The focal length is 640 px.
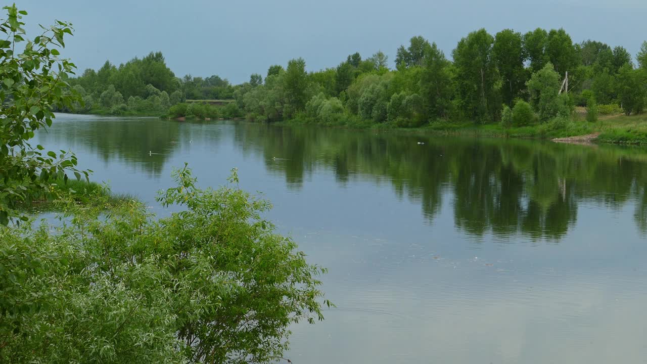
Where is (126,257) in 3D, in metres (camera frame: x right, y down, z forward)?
(-2.56, 0.98, 8.34)

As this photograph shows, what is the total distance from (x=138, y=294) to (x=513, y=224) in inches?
689

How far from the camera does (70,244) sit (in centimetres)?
808

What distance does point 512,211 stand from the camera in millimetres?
24875

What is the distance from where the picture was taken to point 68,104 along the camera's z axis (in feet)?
17.5

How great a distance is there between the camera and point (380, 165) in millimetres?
40719

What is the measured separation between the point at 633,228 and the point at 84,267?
19.8 meters

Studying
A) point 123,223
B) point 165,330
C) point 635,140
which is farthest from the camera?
point 635,140

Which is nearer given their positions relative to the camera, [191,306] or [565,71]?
[191,306]

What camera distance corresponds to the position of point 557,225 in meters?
22.5

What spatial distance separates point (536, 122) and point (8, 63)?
73733 mm

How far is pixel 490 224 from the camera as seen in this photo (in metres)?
22.1

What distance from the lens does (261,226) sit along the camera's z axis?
31.1 ft

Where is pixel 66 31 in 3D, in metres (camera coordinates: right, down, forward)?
(-2.15, -1.26, 5.37)

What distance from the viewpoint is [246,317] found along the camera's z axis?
925 cm

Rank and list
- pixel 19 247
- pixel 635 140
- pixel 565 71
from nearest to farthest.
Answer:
pixel 19 247 < pixel 635 140 < pixel 565 71

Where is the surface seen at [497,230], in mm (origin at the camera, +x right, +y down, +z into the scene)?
(5713, 1584, 21094)

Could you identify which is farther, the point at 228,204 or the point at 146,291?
the point at 228,204

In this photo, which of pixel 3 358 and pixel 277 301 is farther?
pixel 277 301

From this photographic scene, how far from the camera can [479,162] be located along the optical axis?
1721 inches

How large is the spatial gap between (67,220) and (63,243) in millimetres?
8093

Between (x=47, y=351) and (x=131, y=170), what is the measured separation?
1131 inches

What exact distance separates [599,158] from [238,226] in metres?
43.0
